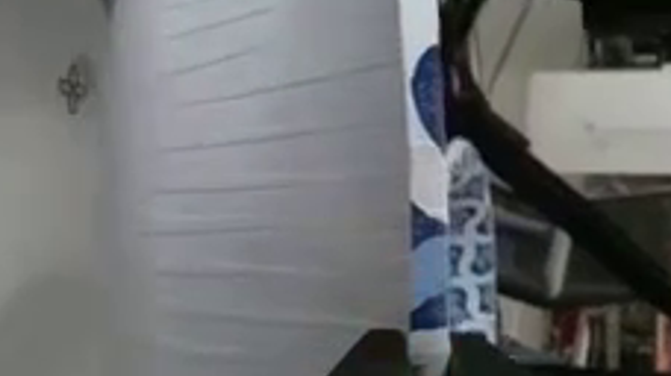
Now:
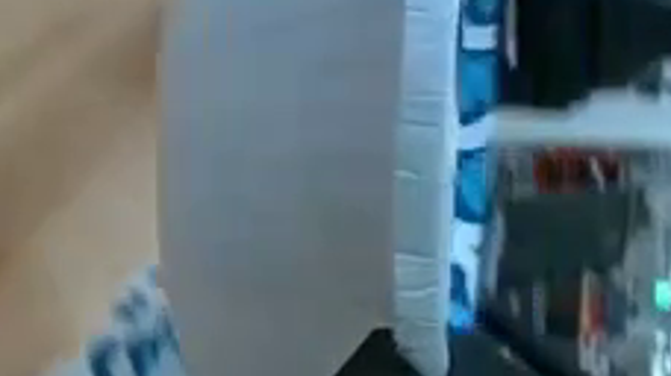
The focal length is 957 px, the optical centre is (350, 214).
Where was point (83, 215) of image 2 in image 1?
out of view
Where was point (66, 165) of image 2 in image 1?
out of view
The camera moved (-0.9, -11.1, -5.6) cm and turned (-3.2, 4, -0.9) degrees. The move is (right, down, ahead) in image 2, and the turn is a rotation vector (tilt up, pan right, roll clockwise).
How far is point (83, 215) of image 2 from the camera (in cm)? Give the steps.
In image 1: out of view, so can't triangulate
Estimated depth: about 29.5 cm
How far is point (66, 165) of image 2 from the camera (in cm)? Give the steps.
In image 1: out of view, so can't triangulate
Estimated depth: about 28.2 cm
